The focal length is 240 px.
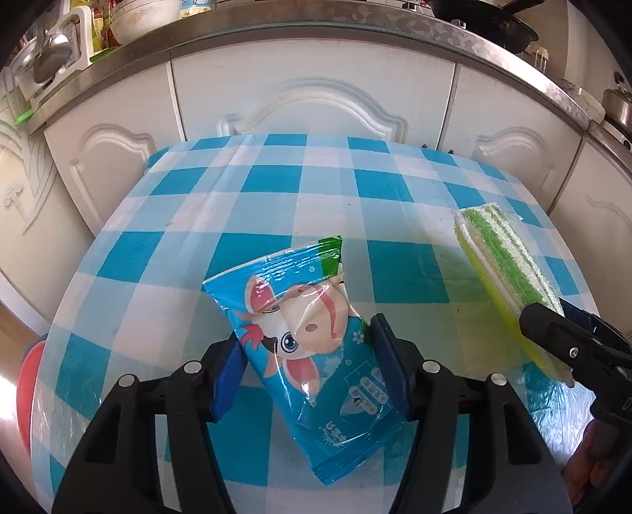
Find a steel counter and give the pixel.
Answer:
(276, 23)

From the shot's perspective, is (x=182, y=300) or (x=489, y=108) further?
(x=489, y=108)

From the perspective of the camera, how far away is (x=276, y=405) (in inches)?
4.18

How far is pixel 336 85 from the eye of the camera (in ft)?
0.883

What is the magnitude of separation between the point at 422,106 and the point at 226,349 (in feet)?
1.249

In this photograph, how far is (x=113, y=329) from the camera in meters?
0.122

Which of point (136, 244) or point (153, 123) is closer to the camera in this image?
point (136, 244)

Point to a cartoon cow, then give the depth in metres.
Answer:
(304,336), 0.104 metres

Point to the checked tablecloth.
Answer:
(276, 185)

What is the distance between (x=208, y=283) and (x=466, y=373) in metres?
0.157

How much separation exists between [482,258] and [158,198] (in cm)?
28.6

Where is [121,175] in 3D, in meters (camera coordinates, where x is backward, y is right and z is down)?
(-0.349, -0.378, -0.164)

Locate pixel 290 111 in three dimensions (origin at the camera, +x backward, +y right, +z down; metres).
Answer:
(-0.299, -0.031, -0.209)

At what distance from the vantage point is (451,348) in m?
0.127

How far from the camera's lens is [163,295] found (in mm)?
144

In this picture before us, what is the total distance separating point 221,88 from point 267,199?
212 mm

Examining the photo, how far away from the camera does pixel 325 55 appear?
234 millimetres

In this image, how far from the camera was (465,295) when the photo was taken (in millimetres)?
152

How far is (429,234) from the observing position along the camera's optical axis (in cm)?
19.3
